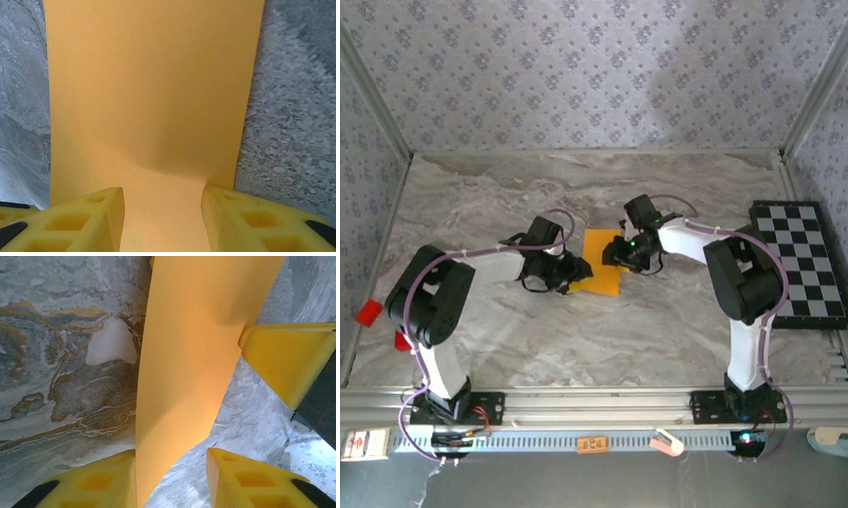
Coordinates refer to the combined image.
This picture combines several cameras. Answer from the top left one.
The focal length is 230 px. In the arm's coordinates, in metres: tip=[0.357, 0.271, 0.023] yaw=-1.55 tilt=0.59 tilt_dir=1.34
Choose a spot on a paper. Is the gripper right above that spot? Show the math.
Paper: pixel (152, 72)
Spot straight below the gripper: (175, 187)
Error right in the image ≈ -0.008 m
Error up in the image ≈ 0.048 m
Image right, in the arm's axes = (cos(yaw), sin(yaw)) = (cos(-1.55), sin(-1.55)) = (0.021, -1.000)
Image up, in the arm's axes = (-sin(yaw), cos(yaw)) = (1.000, 0.021)
Move = error right · image right + error up · image up = -0.008 · (0.021, -1.000) + 0.048 · (1.000, 0.021) = (0.048, 0.009) m
New position = tip + move = (0.357, 0.271) + (0.048, 0.009) = (0.405, 0.280) m
Length of the move = √(0.048² + 0.009²) = 0.049 m
Lined up (within 0.02 m)? 0.049 ≥ 0.02, so no
